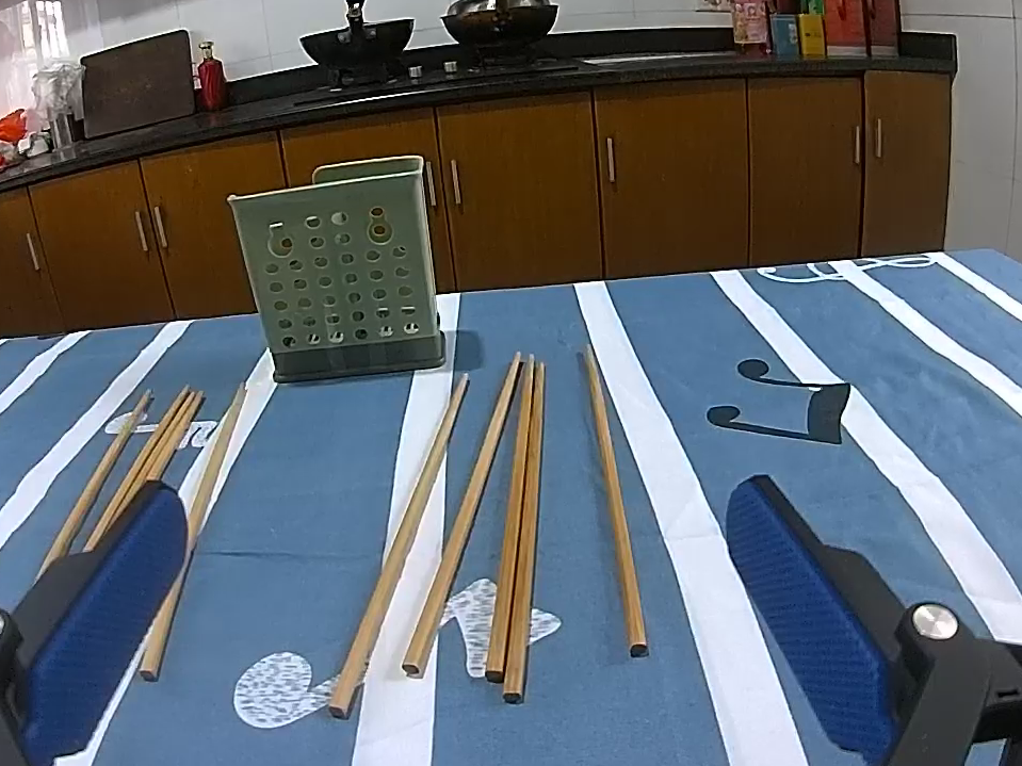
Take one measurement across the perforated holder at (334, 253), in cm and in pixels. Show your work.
True span ~ 12.8 cm
Edges: (251, 280), (431, 259)
Apparent span = sqrt((431 - 251)**2 + (280 - 259)**2) = 181 px
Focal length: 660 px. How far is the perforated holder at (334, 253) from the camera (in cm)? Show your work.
Depth = focal length * true span / apparent span = 660 * 12.8 / 181 = 46.7 cm
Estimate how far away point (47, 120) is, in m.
1.88
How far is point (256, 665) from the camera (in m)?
0.23
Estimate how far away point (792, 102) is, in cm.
150.5
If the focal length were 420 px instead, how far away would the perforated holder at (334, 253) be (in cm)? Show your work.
Depth = focal length * true span / apparent span = 420 * 12.8 / 181 = 29.7 cm
